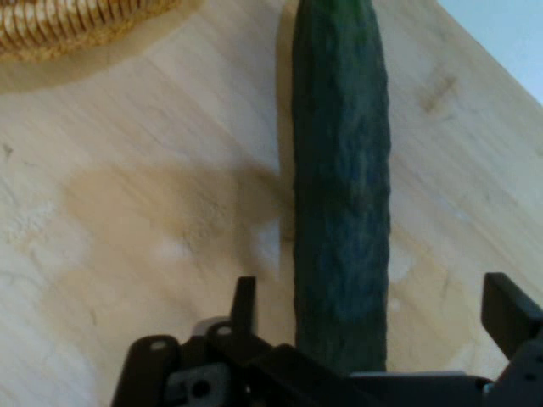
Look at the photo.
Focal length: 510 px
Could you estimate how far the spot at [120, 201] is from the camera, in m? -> 0.224 m
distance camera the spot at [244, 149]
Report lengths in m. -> 0.232 m
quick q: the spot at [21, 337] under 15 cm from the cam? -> No
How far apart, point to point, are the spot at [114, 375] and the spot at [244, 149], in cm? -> 11.2 cm
